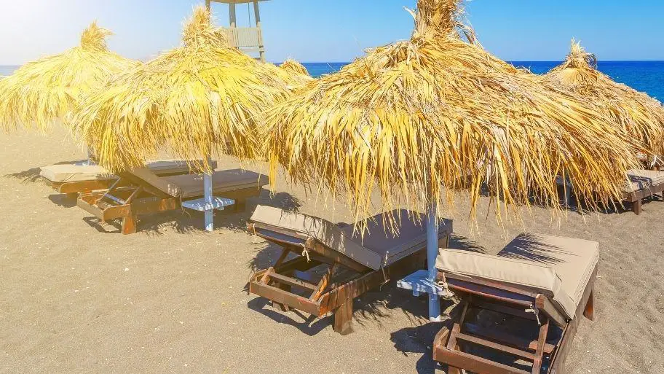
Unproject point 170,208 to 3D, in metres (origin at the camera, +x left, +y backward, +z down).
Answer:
(2.05, -6.35, 0.27)

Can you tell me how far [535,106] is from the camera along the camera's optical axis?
322 cm

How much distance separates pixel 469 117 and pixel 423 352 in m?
1.67

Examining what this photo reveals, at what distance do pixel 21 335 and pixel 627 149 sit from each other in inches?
177

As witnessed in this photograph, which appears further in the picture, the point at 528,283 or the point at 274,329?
the point at 274,329

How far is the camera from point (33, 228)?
20.6 ft

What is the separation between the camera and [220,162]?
441 inches

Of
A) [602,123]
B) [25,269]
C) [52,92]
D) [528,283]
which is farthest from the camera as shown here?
[52,92]

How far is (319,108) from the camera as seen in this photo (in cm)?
351

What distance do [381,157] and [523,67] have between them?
1.66 meters

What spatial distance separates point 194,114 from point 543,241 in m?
3.60

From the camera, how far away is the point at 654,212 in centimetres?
708

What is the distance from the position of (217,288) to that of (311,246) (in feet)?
5.32

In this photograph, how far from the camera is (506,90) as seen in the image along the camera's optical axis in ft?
10.9

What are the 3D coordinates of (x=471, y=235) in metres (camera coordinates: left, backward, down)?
(-1.73, -6.21, 0.60)

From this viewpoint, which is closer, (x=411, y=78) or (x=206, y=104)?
(x=411, y=78)

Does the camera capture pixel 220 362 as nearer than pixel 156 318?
Yes

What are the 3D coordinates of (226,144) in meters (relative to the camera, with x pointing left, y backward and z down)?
(1.20, -5.65, -0.48)

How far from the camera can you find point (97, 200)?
6324mm

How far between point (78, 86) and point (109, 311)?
4.93m

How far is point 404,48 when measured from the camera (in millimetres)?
3645

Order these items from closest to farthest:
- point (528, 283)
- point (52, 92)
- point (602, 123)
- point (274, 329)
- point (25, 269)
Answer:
point (528, 283)
point (602, 123)
point (274, 329)
point (25, 269)
point (52, 92)

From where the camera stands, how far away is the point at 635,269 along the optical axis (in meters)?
5.00
